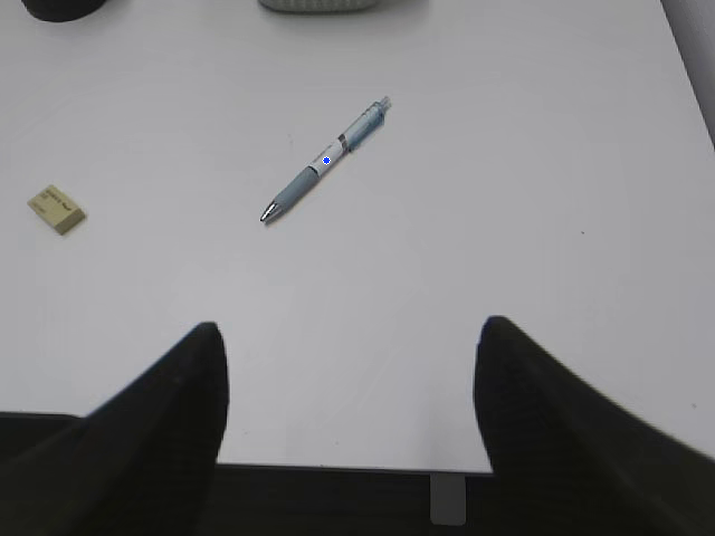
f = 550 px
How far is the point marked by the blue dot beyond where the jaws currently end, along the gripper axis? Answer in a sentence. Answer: The point marked by the blue dot lies ahead of the gripper tips, along the gripper axis, by 11.4 inches.
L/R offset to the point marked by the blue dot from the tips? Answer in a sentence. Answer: I need to move sideways to line up with the point marked by the blue dot, and the move is 0.6 inches left.
